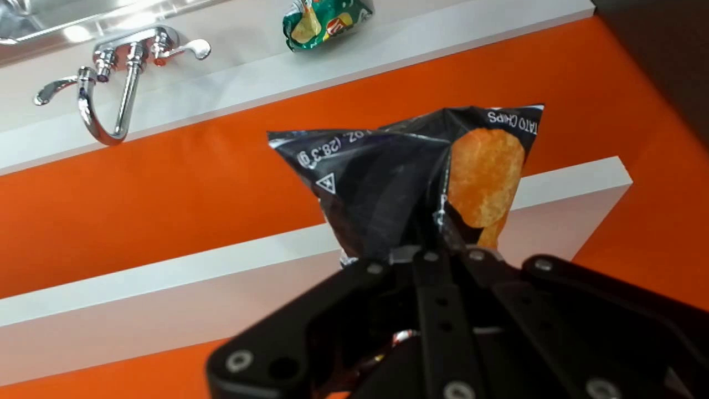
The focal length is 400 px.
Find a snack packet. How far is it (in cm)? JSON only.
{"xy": [318, 18], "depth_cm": 65.9}
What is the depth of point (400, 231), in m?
0.151
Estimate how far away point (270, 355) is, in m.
0.085
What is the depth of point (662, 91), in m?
0.588
